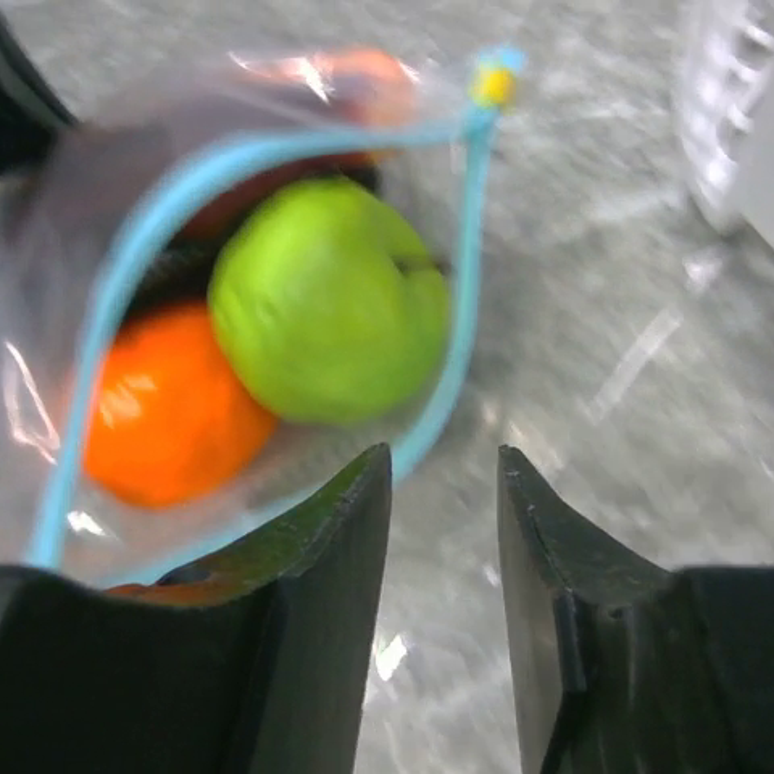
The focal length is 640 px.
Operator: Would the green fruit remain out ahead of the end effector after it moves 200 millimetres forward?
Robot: no
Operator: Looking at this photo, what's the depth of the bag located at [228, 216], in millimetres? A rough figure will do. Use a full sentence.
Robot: The bag located at [228, 216] sits 226 millimetres from the camera.
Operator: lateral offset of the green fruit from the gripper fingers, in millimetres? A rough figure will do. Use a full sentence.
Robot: The left/right displacement of the green fruit relative to the tool tip is 39 millimetres left.
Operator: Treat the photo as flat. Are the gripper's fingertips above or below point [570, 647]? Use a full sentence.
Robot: The gripper's fingertips appear above point [570, 647] in the photo.
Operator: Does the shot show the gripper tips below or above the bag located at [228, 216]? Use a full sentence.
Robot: The gripper tips appear below the bag located at [228, 216] in the shot.
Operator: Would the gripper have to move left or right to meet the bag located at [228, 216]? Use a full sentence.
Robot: In the photo, the bag located at [228, 216] is found to the left of the gripper.
